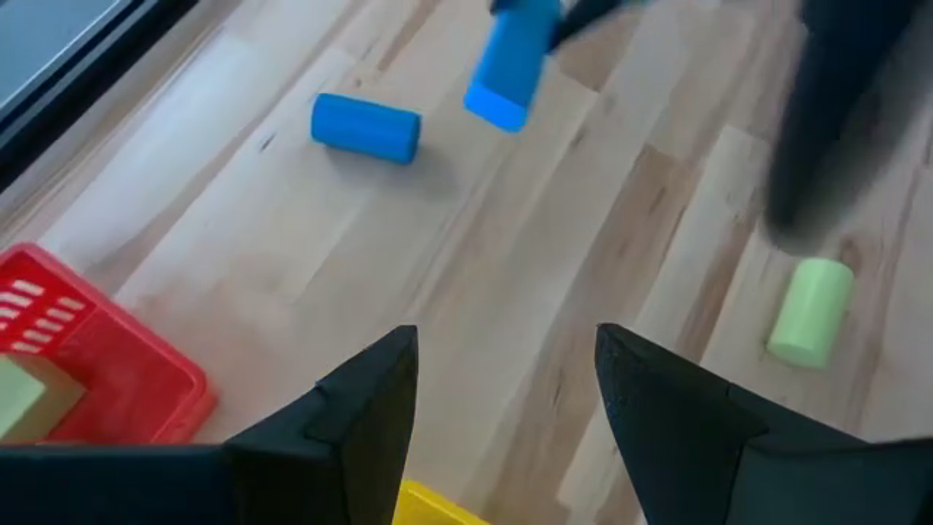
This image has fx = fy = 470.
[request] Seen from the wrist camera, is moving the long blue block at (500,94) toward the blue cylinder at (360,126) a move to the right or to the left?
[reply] left
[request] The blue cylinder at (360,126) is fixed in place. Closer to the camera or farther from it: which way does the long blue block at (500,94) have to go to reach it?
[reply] farther
